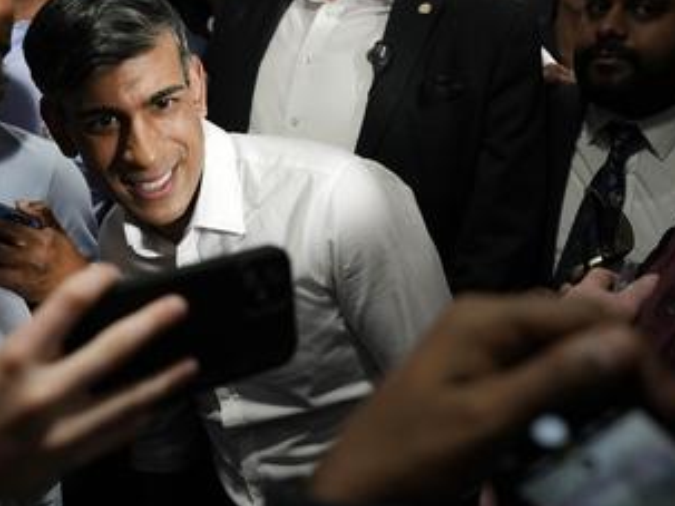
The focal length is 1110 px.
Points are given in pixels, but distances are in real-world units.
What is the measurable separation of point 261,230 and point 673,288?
762 millimetres

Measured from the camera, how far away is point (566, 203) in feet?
7.30

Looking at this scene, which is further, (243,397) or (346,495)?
(243,397)

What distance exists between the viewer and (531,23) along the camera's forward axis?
2208 mm

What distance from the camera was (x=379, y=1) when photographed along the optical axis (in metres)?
2.27

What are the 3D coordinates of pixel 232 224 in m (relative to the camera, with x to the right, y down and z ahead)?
(-0.17, -0.05, 1.75)

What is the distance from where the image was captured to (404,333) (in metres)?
1.69

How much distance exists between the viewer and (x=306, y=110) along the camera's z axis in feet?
7.32

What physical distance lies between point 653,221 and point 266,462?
2.97ft

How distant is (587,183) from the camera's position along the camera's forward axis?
222 centimetres

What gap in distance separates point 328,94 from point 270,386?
0.71 metres

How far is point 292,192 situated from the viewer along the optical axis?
174 cm

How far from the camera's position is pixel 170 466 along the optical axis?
2051 mm

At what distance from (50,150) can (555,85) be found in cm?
107

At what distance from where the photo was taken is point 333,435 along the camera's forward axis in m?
1.80

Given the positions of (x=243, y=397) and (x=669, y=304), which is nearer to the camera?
(x=669, y=304)

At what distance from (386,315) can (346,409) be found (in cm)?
20

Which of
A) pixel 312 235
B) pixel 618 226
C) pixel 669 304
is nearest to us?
pixel 669 304

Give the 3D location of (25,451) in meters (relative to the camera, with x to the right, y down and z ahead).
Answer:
(-0.23, 0.14, 0.80)

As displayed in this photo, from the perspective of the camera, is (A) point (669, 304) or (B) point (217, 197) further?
(B) point (217, 197)

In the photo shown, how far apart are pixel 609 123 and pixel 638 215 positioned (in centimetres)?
21

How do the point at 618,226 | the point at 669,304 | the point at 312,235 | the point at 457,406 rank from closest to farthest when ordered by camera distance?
the point at 457,406 < the point at 669,304 < the point at 312,235 < the point at 618,226

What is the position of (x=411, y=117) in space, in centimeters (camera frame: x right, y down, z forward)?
(14, -26, 213)
